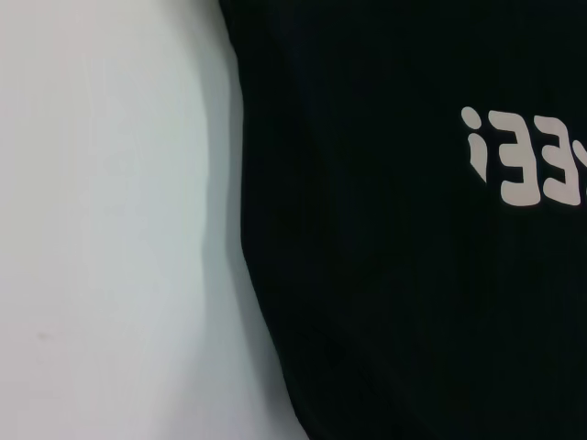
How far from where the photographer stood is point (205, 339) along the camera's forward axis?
193 mm

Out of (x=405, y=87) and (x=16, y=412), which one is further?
(x=405, y=87)

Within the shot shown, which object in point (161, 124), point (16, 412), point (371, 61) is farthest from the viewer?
point (371, 61)

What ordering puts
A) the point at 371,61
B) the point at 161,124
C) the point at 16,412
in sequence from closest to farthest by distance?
1. the point at 16,412
2. the point at 161,124
3. the point at 371,61

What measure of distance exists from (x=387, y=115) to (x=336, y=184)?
0.181 feet

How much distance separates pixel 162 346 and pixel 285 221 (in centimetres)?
6.5

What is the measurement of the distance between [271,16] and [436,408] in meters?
0.173

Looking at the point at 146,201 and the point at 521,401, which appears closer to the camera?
the point at 146,201

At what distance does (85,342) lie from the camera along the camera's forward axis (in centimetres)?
17.3

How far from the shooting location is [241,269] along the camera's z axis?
0.681 feet

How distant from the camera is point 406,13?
0.284 m

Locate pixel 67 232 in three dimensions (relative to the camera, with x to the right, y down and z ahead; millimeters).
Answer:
(-69, 3, 178)

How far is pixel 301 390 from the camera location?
0.672 ft

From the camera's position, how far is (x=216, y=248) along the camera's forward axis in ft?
0.669

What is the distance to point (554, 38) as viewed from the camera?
0.352 metres

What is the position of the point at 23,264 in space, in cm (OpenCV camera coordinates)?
(-7.9, 1.3, 16.9)

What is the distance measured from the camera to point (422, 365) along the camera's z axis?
23.1 centimetres

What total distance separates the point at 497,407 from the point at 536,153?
0.458ft

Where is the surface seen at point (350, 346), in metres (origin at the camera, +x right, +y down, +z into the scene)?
(0.024, 0.047, 0.213)

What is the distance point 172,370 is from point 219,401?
0.020 meters

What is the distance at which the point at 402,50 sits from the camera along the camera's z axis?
274 millimetres

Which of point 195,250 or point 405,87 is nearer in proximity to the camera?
point 195,250

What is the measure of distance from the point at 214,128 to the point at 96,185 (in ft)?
0.170
